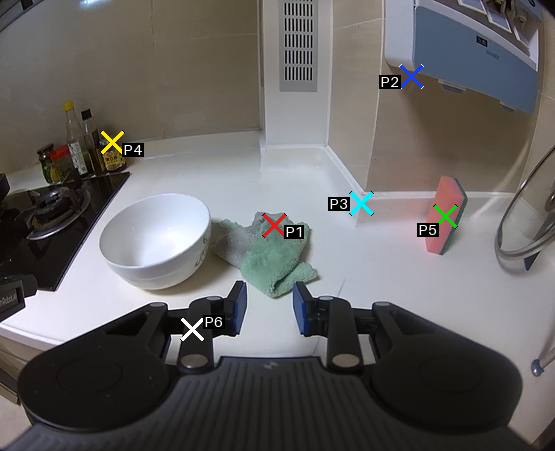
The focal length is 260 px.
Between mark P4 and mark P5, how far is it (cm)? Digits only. 78.1
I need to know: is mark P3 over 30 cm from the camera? yes
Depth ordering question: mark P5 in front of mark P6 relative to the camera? no
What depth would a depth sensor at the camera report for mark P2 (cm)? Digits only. 28.5
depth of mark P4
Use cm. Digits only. 59.9
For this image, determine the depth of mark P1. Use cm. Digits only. 34.3
